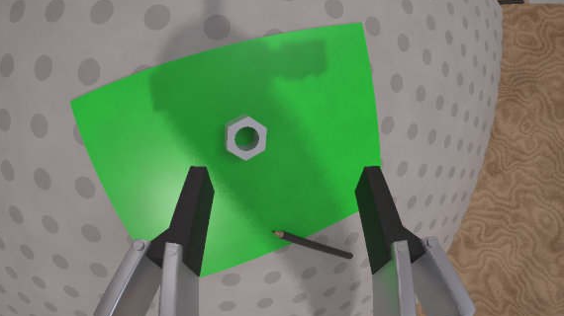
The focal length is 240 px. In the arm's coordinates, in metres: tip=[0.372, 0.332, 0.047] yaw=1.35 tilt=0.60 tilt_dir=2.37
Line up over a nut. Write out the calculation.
Nut: pixel (249, 147)
Where the gripper would land if lowered vertically: (244, 136)
Gap right in the picture ≈ 0.003 m
Gap up in the picture ≈ -0.008 m
Picture right, in the arm's axes = (cos(yaw), sin(yaw)) = (cos(1.35), sin(1.35)) = (0.219, 0.976)
Picture up, in the arm's axes = (-sin(yaw), cos(yaw)) = (-0.976, 0.219)
Move = gap right × picture right + gap up × picture up = 0.003 × (0.219, 0.976) + (-0.008) × (-0.976, 0.219) = (0.008, 0.001) m
Target = tip + move = (0.372, 0.332) + (0.008, 0.001) = (0.380, 0.333) m
Distance to move = √(0.008² + 0.001²) = 0.008 m
Lined up already (within 0.02 m)? 0.008 < 0.02, so yes
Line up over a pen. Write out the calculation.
Pen: pixel (313, 244)
Where the gripper would land if lowered vertically: (244, 136)
Gap right in the picture ≈ 0.071 m
Gap up in the picture ≈ -0.131 m
Picture right, in the arm's axes = (cos(yaw), sin(yaw)) = (cos(1.35), sin(1.35)) = (0.219, 0.976)
Picture up, in the arm's axes = (-sin(yaw), cos(yaw)) = (-0.976, 0.219)
Move = gap right × picture right + gap up × picture up = 0.071 × (0.219, 0.976) + (-0.131) × (-0.976, 0.219) = (0.143, 0.041) m
Target = tip + move = (0.372, 0.332) + (0.143, 0.041) = (0.515, 0.373) m
Distance to move = √(0.143² + 0.041²) = 0.149 m
Lined up already (within 0.02 m)? 0.149 ≥ 0.02, so no
